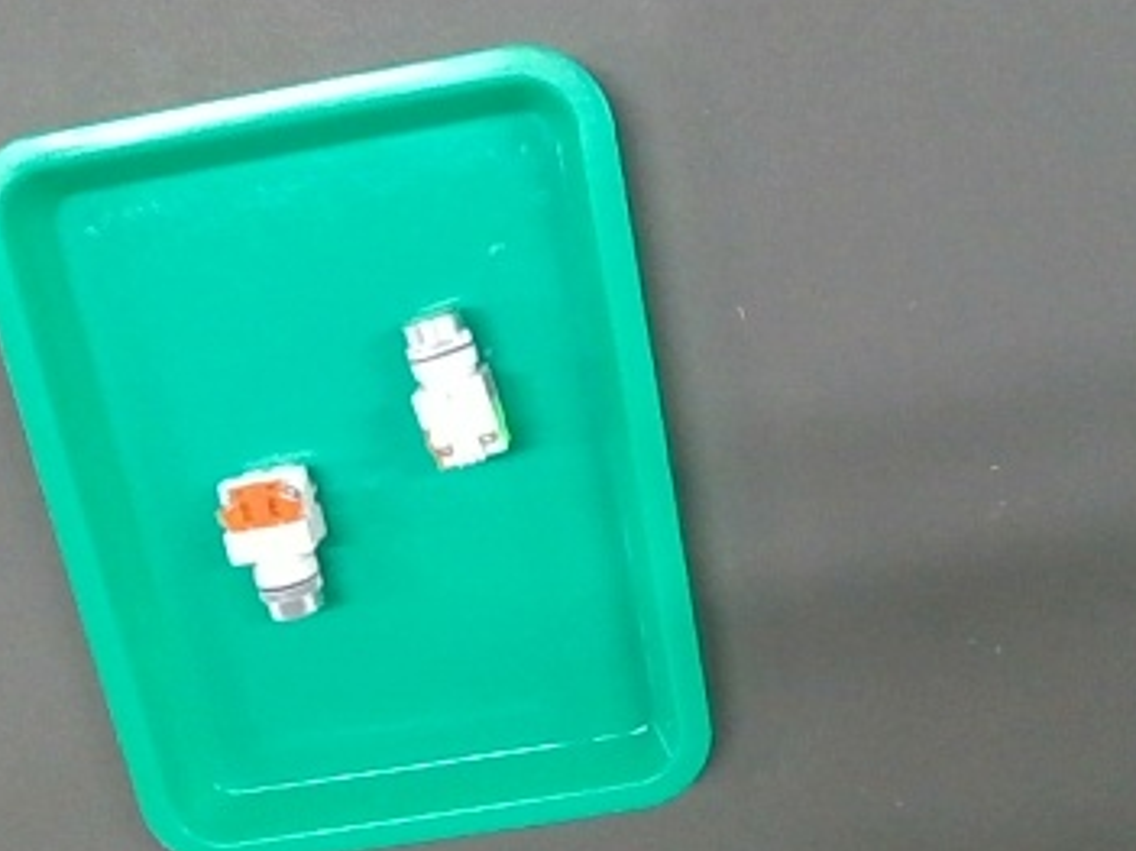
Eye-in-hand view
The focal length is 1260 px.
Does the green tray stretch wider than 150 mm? Yes.
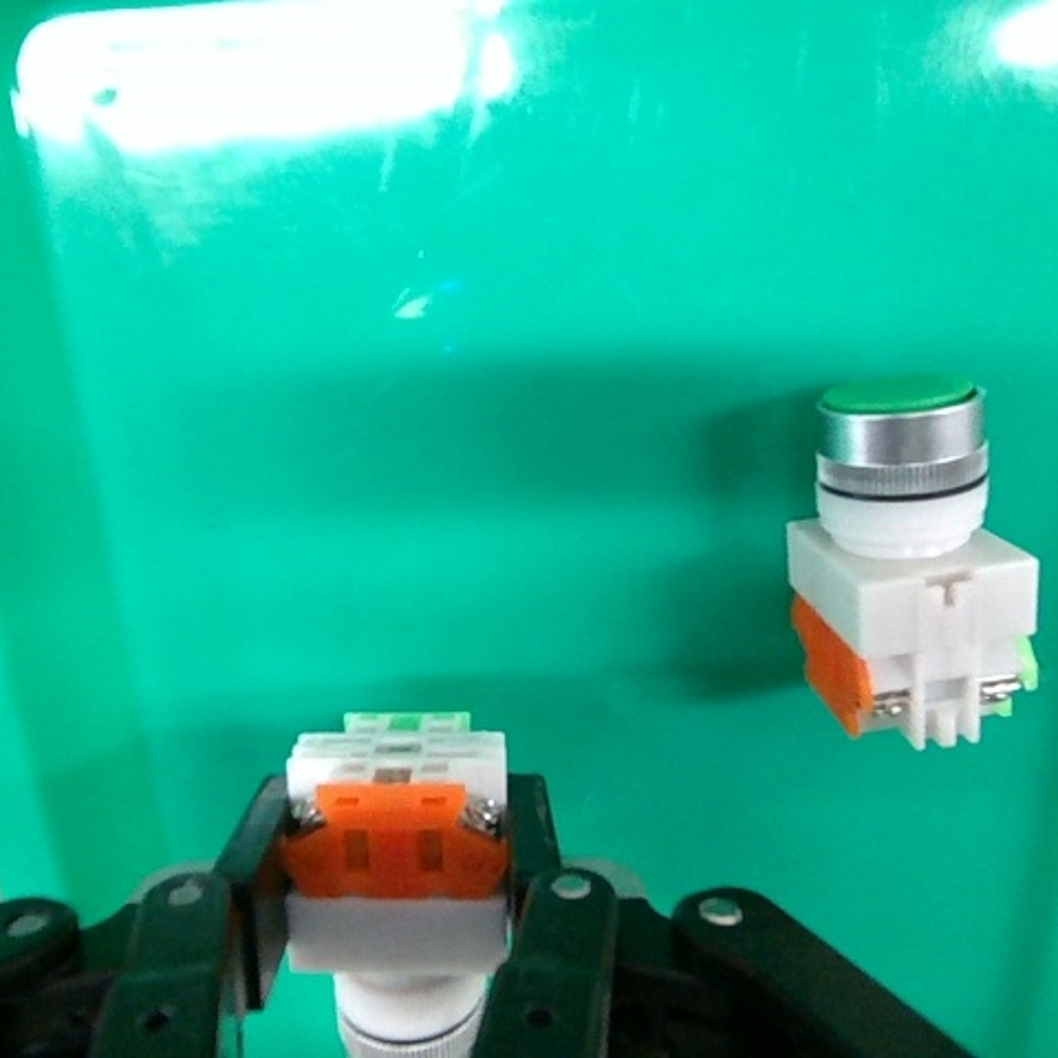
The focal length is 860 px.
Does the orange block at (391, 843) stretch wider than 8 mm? Yes.
